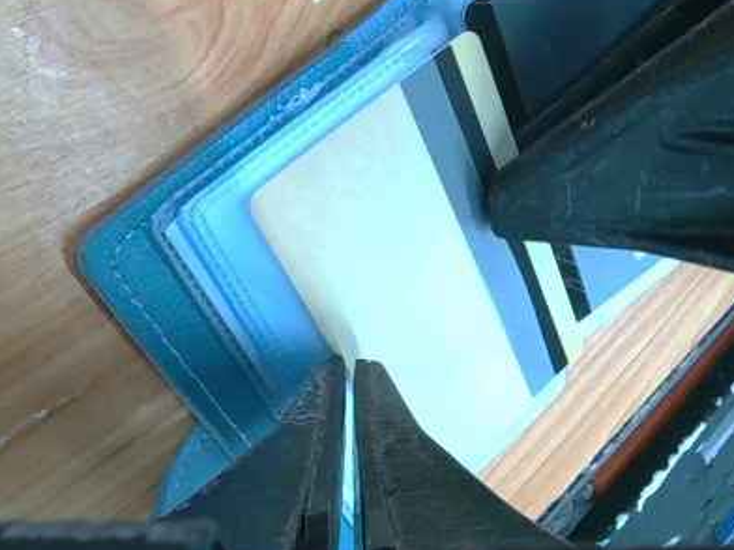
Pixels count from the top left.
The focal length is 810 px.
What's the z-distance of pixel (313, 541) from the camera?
Around 7.9 centimetres.
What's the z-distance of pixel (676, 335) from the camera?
Around 25.1 centimetres.
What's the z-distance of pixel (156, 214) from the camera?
Around 12.5 centimetres.
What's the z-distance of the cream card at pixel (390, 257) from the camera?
Around 15.3 centimetres.
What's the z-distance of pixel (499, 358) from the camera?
Around 18.1 centimetres.
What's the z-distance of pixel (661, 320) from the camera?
Around 24.3 centimetres.
